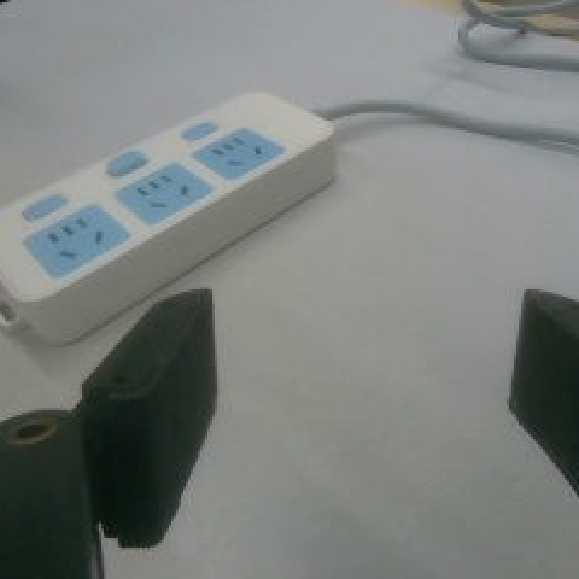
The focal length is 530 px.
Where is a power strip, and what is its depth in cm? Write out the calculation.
Location: (97, 237)
Edges: (5, 290), (331, 127)
Size in the image = √((331 - 5)² + (290 - 127)²) = 364 px
Actual size ≈ 16.2 cm
Distance = focal length × actual size / size in the image = 530 × 16.2 / 364 = 23.6 cm
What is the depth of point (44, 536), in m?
0.050
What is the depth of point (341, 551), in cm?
15.5
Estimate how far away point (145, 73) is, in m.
0.389
